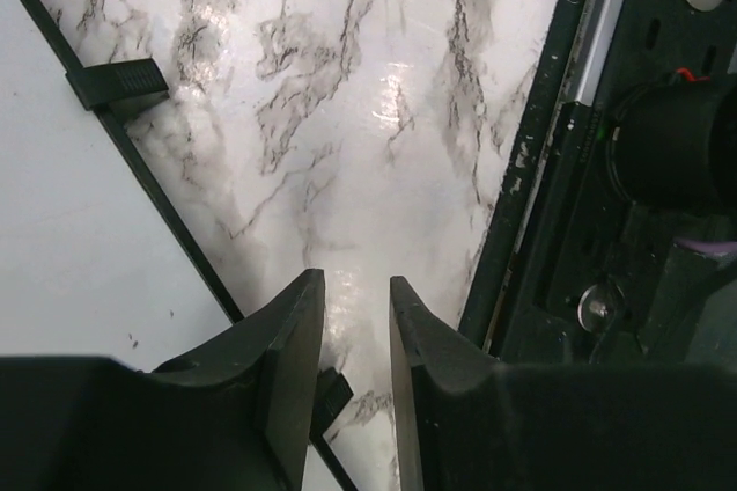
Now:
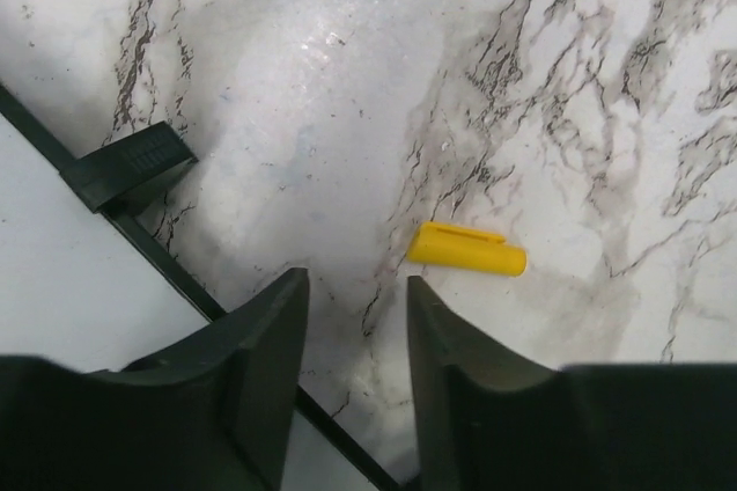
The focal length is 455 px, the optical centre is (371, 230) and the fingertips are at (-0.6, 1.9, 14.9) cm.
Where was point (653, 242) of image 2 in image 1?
[261, 199]
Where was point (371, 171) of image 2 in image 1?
out of view
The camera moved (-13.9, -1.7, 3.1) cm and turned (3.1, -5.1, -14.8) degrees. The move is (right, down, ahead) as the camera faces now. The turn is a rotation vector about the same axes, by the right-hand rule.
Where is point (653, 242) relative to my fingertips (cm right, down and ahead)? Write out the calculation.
In image 1: (261, 199)
Lens distortion: small
Corrected for the turn = (261, 199) rotated by (-3.1, 5.1, 14.8) degrees = (311, 202)
Shift in x = 311 - 653 = -342 px
Pixels from centre = 311 - 371 = -60 px
Depth = (focal length * move right - pixels from centre * move ahead) / shift = (455 * (-13.9) - (-60) * 3.1) / (-342) = (-6324.5 - (-186)) / (-342) = -6138.5 / (-342) = 17.9 cm
Right of the camera = (x - centre x) * depth / focal length = (653 - 371) * 17.9 / 455 = 11.1 cm
Down from the camera = (y - centre y) * depth / focal length = (242 - 230) * 17.9 / 455 = 0.5 cm
From the fingertips = (right, down, depth) - fingertips = (11.1, 0.5, 17.9) - (-0.6, 1.9, 14.9) = (11.7, -1.4, 3.0) cm
Between the fingers? no
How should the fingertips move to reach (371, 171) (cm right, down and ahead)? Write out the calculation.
In image 1: out of view, so can't triangulate
Estimated depth: about 15.9 cm
Right of the camera = (x - centre x) * depth / focal length = (371 - 371) * 15.9 / 455 = 0.0 cm
Down from the camera = (y - centre y) * depth / focal length = (171 - 230) * 15.9 / 455 = -2.1 cm
From the fingertips = (right, down, depth) - fingertips = (0.0, -2.1, 15.9) - (-0.6, 1.9, 14.9) = (0.6, -4.0, 1.0) cm
Between the fingers? no
